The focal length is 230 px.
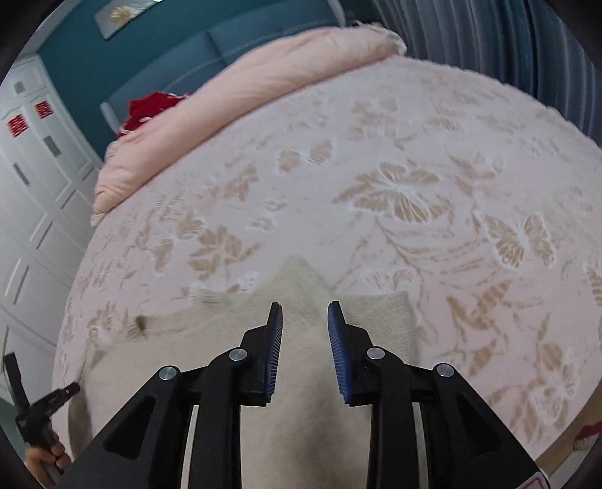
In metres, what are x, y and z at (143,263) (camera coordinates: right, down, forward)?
(-0.328, 0.021, 0.400)

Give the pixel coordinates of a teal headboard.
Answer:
(151, 56)

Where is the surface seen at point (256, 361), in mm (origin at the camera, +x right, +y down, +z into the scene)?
(-17, 40, 79)

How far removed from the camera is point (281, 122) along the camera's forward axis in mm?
587

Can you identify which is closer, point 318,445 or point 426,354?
point 318,445

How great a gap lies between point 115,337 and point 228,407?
0.419 meters

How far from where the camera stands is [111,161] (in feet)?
2.576

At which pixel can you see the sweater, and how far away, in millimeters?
(376, 320), 180 millimeters

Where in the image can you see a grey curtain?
[489,38]

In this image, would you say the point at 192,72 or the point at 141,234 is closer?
the point at 141,234

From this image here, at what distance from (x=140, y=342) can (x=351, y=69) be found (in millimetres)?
1254

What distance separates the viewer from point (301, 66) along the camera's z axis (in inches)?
30.55

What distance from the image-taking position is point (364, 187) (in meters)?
0.306

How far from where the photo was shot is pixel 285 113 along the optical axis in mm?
638

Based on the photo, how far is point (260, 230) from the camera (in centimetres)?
32.3

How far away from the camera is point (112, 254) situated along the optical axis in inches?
19.80

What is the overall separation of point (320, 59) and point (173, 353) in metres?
1.167

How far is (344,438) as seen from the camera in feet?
0.434

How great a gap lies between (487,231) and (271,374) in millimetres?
259

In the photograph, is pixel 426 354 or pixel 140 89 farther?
pixel 140 89
